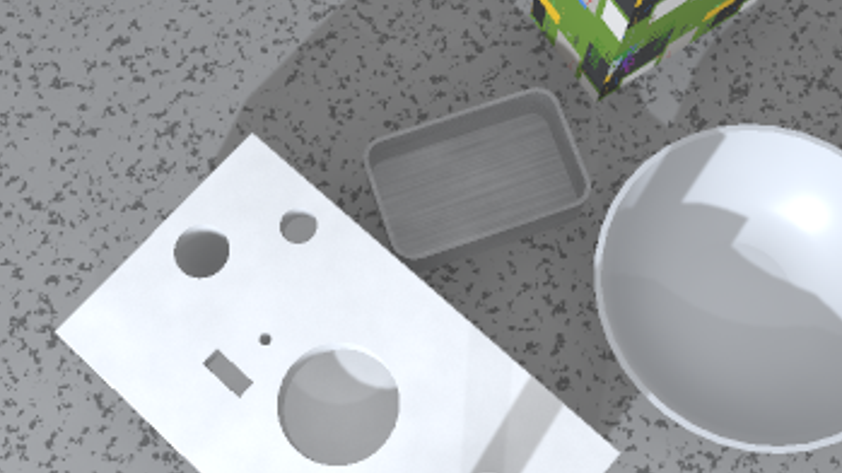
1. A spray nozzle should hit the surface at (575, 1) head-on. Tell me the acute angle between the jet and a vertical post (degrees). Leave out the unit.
90
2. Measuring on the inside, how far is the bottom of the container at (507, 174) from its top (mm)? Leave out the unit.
27
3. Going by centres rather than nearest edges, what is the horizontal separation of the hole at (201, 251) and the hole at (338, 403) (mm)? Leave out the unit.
86
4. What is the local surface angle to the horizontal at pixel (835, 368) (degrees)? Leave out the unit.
46
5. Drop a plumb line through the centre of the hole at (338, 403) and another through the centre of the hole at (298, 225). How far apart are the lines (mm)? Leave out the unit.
77
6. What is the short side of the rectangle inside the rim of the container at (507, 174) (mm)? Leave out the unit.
58
